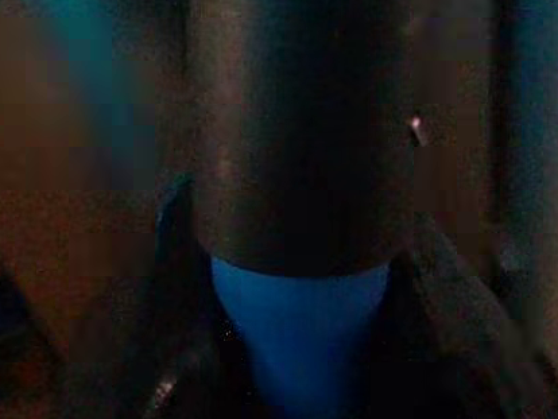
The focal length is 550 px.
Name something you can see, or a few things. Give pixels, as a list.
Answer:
- black grip [295,47]

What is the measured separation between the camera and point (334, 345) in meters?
0.064

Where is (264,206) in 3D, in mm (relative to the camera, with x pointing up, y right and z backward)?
(0, -2, -57)

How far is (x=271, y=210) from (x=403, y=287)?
1.9cm

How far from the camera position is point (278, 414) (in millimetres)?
69

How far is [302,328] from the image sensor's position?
0.061 m

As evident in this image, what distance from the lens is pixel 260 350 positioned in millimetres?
63

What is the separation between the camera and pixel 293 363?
0.209 ft

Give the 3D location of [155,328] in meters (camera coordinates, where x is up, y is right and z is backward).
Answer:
(-0.012, -0.013, -0.058)

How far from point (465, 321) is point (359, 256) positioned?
14 mm

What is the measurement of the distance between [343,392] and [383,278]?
15 mm

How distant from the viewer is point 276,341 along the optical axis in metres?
0.062

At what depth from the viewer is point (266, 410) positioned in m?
0.069

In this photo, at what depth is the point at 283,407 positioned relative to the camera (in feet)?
0.223
